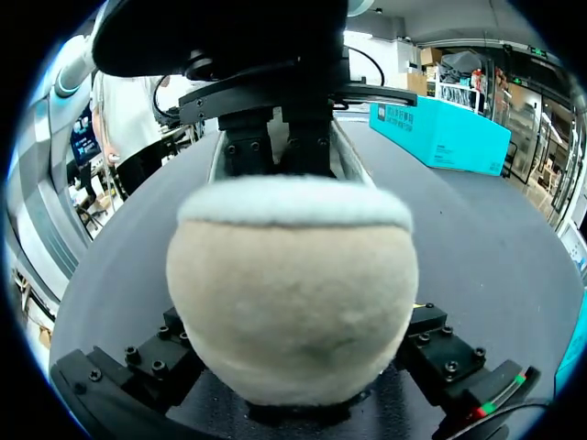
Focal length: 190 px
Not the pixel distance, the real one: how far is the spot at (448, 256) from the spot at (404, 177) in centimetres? 16.9 cm
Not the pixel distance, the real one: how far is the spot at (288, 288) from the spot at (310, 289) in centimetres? 0.5 cm
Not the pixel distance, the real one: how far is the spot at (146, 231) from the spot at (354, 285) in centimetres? 29.0 cm
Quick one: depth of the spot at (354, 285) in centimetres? 4.0 cm
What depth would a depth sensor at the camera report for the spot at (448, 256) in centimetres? 15.2 cm
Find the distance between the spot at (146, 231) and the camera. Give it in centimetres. 20.5 cm
